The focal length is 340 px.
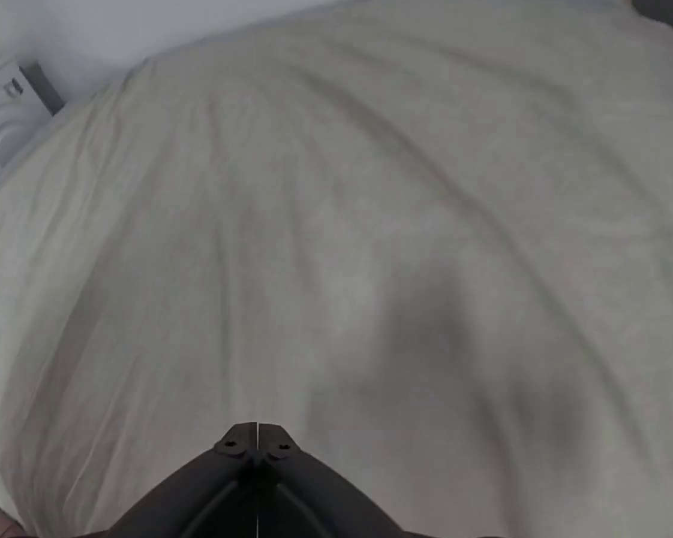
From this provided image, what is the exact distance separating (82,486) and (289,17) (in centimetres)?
103.8

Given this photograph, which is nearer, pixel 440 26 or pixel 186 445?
pixel 186 445

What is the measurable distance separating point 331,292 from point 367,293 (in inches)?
0.88

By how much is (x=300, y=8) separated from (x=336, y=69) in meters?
0.69

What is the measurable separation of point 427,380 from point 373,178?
0.520ft

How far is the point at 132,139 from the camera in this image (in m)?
0.42

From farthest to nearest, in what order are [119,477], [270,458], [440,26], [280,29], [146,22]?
1. [146,22]
2. [280,29]
3. [440,26]
4. [119,477]
5. [270,458]

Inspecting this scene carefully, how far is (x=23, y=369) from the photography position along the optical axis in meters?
0.21

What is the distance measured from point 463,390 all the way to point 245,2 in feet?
3.77

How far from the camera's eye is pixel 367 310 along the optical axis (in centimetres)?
20.1

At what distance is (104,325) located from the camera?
0.22 m

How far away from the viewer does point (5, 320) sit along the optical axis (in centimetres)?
24.9

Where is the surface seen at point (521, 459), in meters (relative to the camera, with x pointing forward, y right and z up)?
(0.139, 0.097, -0.090)

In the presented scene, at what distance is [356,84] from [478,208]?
9.10 inches

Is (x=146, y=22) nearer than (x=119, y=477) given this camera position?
No

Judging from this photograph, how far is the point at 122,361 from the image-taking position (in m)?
0.20

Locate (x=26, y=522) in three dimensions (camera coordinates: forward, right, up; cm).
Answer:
(12.7, -21.5, -19.5)

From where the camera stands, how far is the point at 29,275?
0.932 ft

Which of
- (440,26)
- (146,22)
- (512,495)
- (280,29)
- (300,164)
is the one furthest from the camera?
(146,22)

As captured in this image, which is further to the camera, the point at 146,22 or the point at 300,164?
the point at 146,22

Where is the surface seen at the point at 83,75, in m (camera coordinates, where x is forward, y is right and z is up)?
(0.967, -0.973, 0.822)

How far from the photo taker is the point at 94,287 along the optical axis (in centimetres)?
24.8

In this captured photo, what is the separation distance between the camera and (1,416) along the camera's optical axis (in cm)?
18.1
